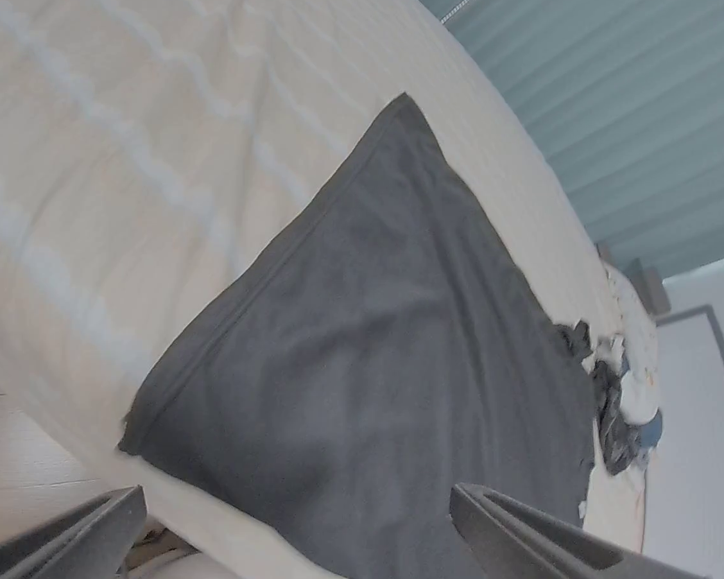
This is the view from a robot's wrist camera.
viewer distance to the surface at (225, 277): 0.155 metres
viewer distance to the surface at (105, 152): 0.132 metres
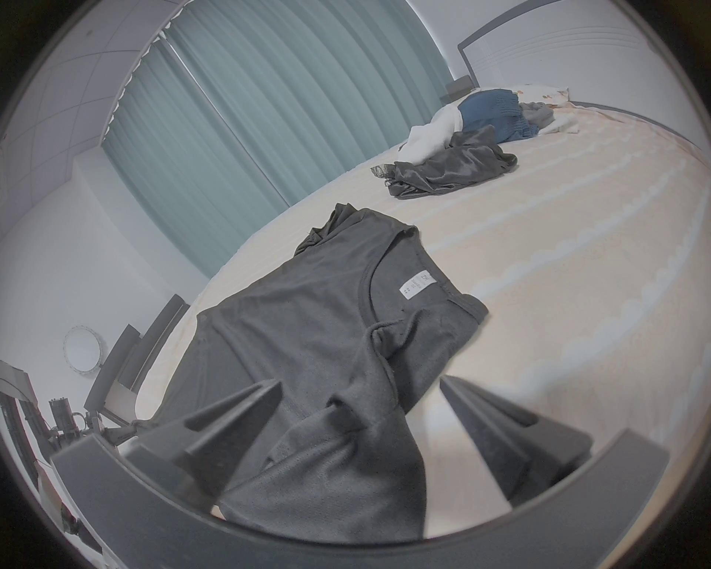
viewer distance to the surface at (276, 129): 1.202 metres
viewer distance to the surface at (238, 259): 0.928 metres
